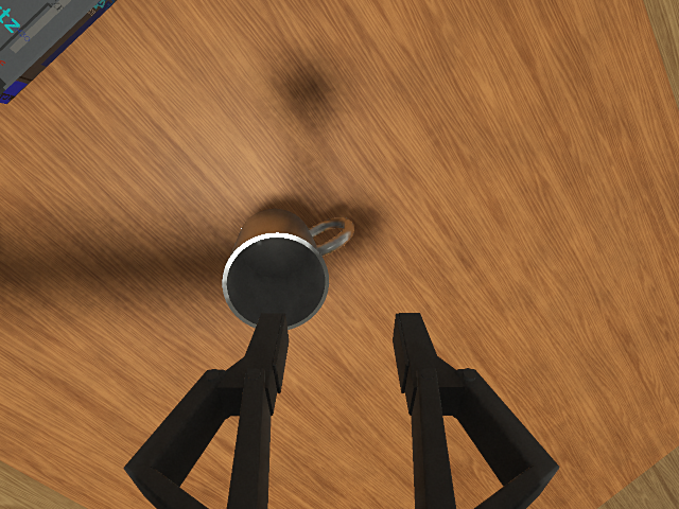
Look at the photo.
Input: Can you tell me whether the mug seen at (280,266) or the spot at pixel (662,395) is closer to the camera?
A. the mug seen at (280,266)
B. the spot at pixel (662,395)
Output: A
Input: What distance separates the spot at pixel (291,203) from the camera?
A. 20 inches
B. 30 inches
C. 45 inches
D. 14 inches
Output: D
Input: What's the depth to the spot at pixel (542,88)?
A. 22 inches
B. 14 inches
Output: B
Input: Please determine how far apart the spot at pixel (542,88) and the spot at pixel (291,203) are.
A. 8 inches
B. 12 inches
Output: B
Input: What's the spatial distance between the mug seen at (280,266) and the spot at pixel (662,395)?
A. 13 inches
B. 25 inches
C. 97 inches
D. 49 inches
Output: B
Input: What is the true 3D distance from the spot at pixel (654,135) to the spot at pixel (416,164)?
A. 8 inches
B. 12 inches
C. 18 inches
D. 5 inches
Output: B
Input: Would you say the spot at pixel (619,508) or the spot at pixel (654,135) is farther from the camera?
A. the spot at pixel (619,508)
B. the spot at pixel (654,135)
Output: A
